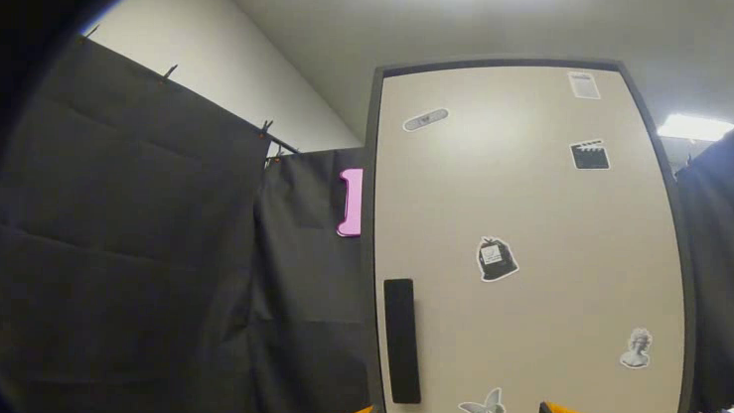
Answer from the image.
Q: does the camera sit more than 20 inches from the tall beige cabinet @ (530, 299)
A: no
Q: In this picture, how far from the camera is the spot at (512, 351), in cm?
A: 24.8 centimetres
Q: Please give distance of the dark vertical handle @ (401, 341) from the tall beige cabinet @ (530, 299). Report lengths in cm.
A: 13.2 centimetres
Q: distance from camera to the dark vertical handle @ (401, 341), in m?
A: 0.279 metres
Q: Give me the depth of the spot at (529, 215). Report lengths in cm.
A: 28.7 centimetres
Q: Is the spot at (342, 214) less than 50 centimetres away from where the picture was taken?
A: no
